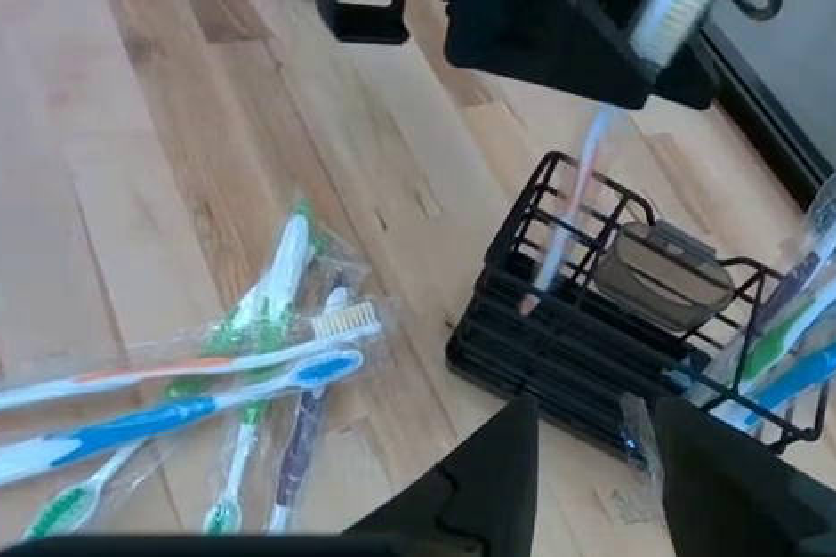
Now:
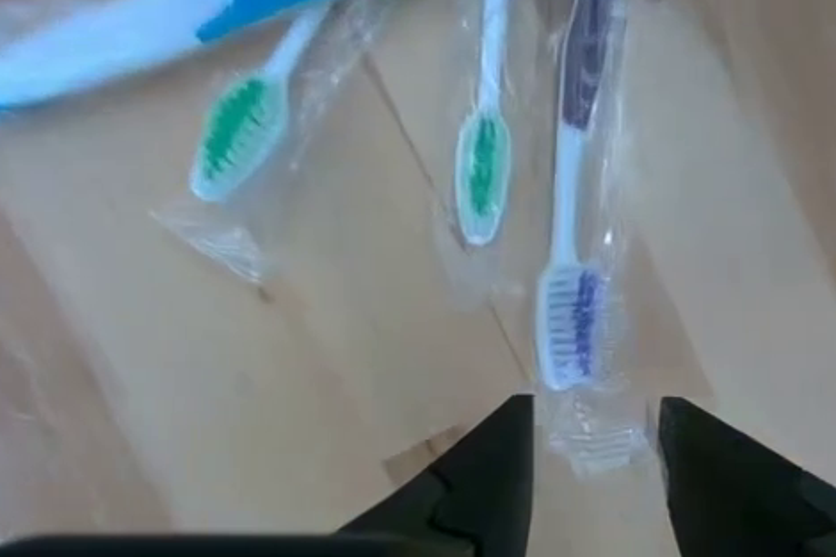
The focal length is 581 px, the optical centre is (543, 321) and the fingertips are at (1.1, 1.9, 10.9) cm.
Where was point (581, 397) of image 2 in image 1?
out of view
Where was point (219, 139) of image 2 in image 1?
[43, 525]
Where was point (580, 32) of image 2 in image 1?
[291, 453]
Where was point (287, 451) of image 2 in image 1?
out of view
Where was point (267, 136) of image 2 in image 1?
[78, 520]
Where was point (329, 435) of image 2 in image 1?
out of view
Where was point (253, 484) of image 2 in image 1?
out of view
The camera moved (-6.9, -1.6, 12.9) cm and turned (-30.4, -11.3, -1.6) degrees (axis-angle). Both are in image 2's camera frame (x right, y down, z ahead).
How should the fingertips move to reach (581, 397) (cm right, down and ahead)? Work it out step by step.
Match in image 1: out of view, so can't triangulate
Depth by eye ~ 15.3 cm
Right of the camera = (x - centre x) * depth / focal length = (581 - 543) * 15.3 / 581 = 1.0 cm
Down from the camera = (y - centre y) * depth / focal length = (397 - 321) * 15.3 / 581 = 2.0 cm
From the fingertips = (right, down, depth) - fingertips = (1.0, 2.0, 15.3) - (1.1, 1.9, 10.9) = (-0.1, 0.1, 4.4) cm
Would the fingertips close on that exact spot? no
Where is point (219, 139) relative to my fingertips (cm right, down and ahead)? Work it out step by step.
Match in image 1: (43, 525)
Lens distortion: too large to triangulate
Depth by eye ~ 12.4 cm
Right of the camera = (x - centre x) * depth / focal length = (219 - 543) * 12.4 / 581 = -6.9 cm
Down from the camera = (y - centre y) * depth / focal length = (139 - 321) * 12.4 / 581 = -3.9 cm
From the fingertips = (right, down, depth) - fingertips = (-6.9, -3.9, 12.4) - (1.1, 1.9, 10.9) = (-8.0, -5.8, 1.5) cm
Would the fingertips close on that exact spot? no
